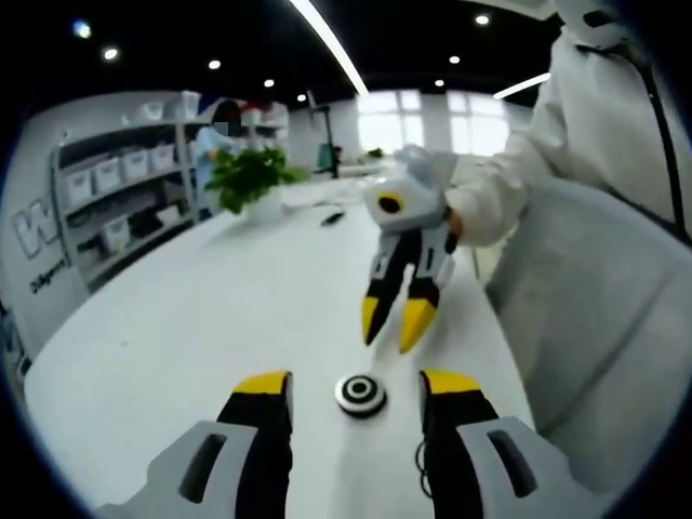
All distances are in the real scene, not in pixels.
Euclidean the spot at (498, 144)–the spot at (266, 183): 203.3 in
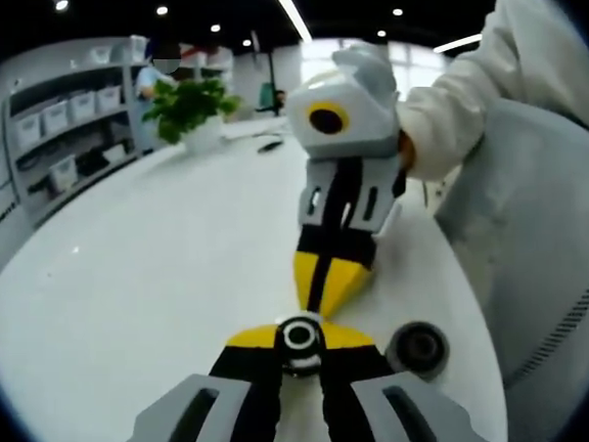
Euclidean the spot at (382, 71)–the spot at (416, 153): 4.2 in
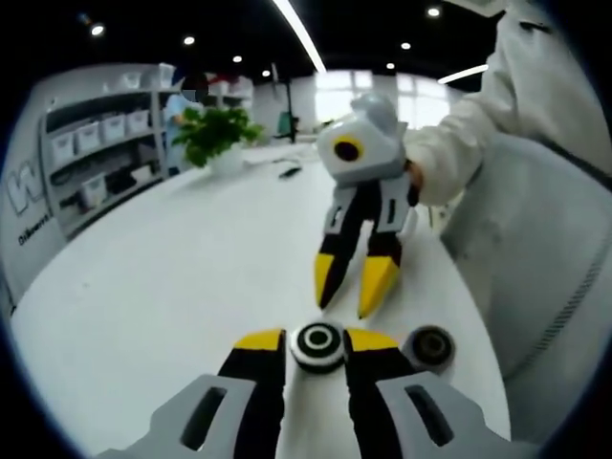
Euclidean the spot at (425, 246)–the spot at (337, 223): 5.6 in
